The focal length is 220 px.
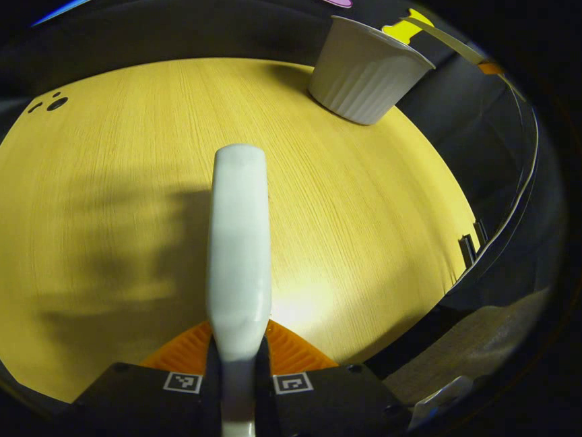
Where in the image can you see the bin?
(366, 70)

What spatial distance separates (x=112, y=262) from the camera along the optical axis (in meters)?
0.118

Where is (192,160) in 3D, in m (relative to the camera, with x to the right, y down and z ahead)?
(-0.088, -0.062, 0.177)

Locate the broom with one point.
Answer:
[239, 245]

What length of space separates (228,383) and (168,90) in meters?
0.341

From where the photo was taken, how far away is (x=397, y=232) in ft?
0.792

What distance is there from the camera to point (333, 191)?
0.224 m

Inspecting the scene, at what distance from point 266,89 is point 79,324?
0.387m

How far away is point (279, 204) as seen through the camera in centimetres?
19.4

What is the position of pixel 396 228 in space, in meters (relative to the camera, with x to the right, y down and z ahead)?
(0.131, 0.013, 0.243)

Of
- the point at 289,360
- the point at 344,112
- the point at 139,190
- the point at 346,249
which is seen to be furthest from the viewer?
the point at 344,112

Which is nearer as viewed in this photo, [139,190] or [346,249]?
[139,190]

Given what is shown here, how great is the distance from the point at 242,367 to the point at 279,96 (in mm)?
341

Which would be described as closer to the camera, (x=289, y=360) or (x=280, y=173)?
(x=289, y=360)

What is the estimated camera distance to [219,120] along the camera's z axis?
0.209 metres

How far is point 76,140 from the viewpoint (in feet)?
0.431

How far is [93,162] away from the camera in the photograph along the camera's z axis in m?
0.135

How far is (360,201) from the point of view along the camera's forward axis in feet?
0.770

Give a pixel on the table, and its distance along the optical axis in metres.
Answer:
(108, 245), 0.121 metres

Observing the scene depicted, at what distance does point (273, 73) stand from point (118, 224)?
36.2 centimetres
